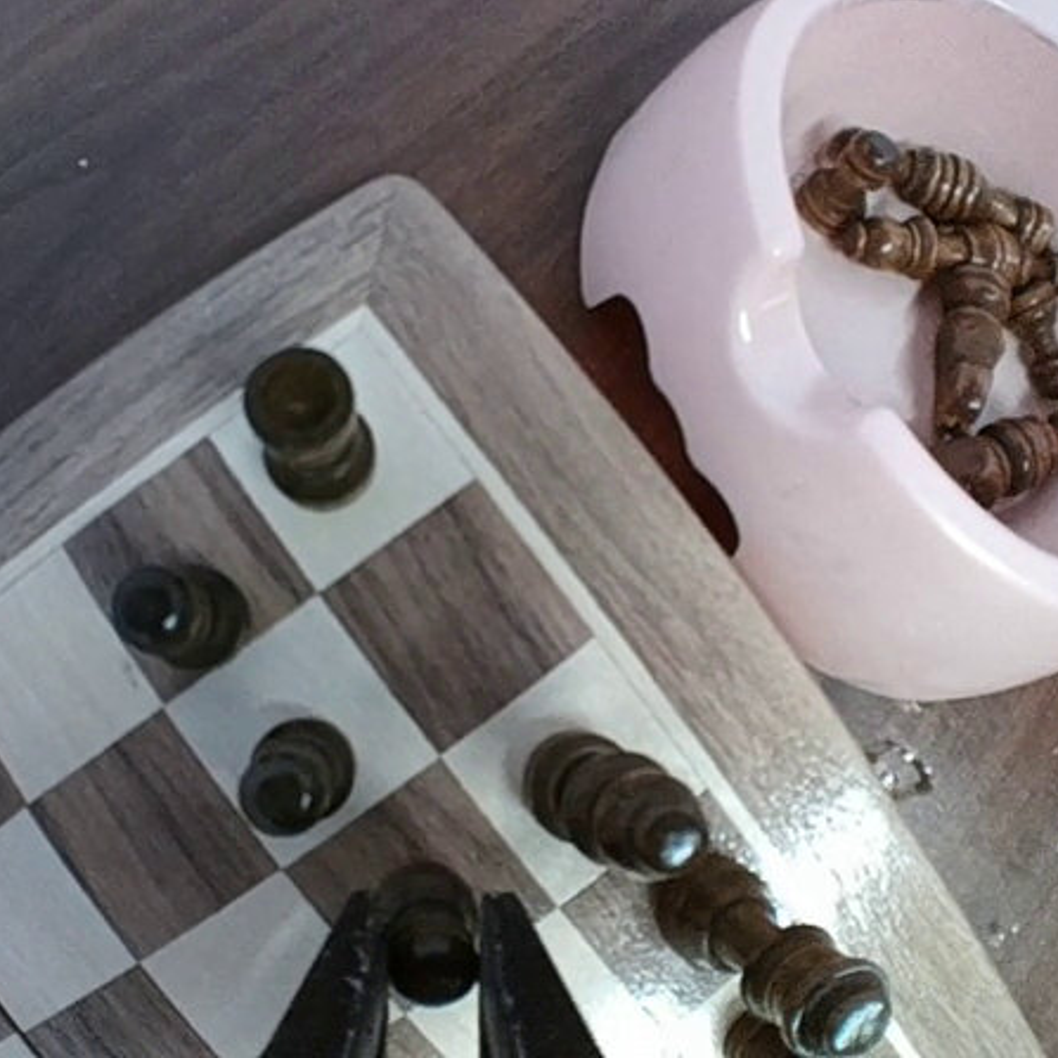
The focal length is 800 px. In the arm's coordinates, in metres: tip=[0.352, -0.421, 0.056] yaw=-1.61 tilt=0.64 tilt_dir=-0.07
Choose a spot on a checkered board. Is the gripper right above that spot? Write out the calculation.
Checkered board: pixel (5, 862)
Where the gripper would land: (437, 926)
Error right in the picture ≈ -0.070 m
Error up in the picture ≈ -0.001 m
Picture right, in the arm's axes = (cos(yaw), sin(yaw)) = (cos(-1.61), sin(-1.61)) = (-0.039, -0.999)
Picture up, in the arm's axes = (-sin(yaw), cos(yaw)) = (0.999, -0.039)
Move = error right · picture right + error up · picture up = -0.070 · (-0.039, -0.999) + (-0.001) · (0.999, -0.039) = (0.002, 0.070) m
Goal = tip + move = (0.352, -0.421) + (0.002, 0.070) = (0.354, -0.351) m
Distance to move = √(0.002² + 0.070²) = 0.070 m
Lined up (within 0.02 m)? 0.070 ≥ 0.02, so no
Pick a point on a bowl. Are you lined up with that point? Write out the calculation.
Bowl: pixel (1000, 46)
Where the gripper would land: (437, 926)
Error right in the picture ≈ 0.125 m
Error up in the picture ≈ 0.162 m
Picture right, in the arm's axes = (cos(yaw), sin(yaw)) = (cos(-1.61), sin(-1.61)) = (-0.039, -0.999)
Picture up, in the arm's axes = (-sin(yaw), cos(yaw)) = (0.999, -0.039)
Move = error right · picture right + error up · picture up = 0.125 · (-0.039, -0.999) + 0.162 · (0.999, -0.039) = (0.157, -0.131) m
Goal = tip + move = (0.352, -0.421) + (0.157, -0.131) = (0.509, -0.552) m
Distance to move = √(0.157² + (-0.131)²) = 0.204 m
Lined up (within 0.02 m)? 0.204 ≥ 0.02, so no
